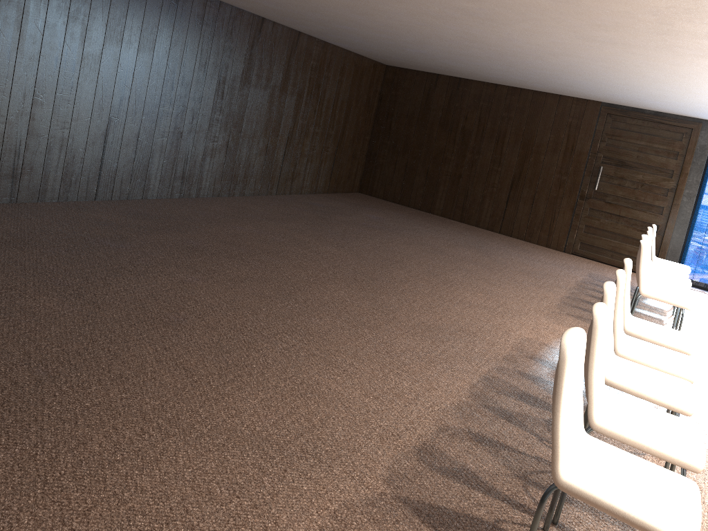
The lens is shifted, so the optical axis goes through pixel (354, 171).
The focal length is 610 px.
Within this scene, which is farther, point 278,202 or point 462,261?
point 278,202

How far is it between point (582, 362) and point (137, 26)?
5.61m

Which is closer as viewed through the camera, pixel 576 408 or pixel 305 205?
pixel 576 408

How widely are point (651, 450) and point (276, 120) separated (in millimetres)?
7066

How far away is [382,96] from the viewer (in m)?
11.3

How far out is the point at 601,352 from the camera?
2867 mm

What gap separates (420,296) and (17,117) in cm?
401

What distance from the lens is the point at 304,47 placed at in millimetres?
8994

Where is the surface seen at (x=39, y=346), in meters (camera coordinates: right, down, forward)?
(-1.62, 0.90, 3.11)

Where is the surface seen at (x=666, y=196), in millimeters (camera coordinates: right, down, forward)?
(4685, 371, 9074)

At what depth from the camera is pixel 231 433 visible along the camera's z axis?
2704mm

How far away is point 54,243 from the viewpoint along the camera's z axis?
477cm

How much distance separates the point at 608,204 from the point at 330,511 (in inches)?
324

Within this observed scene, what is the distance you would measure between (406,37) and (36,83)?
3.88m

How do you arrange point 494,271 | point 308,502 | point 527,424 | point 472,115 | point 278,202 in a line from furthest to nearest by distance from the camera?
point 472,115, point 278,202, point 494,271, point 527,424, point 308,502

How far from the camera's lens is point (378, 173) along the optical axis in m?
11.4

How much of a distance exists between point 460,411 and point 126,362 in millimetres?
1828

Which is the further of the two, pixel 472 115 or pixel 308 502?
pixel 472 115

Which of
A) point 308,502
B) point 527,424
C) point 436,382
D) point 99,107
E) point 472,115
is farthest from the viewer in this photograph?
point 472,115

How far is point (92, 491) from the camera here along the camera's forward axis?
217 centimetres

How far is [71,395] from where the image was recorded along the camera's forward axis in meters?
2.73

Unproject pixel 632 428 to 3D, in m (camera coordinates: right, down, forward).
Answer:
(1.18, 1.08, 2.56)

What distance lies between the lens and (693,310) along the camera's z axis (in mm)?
7478
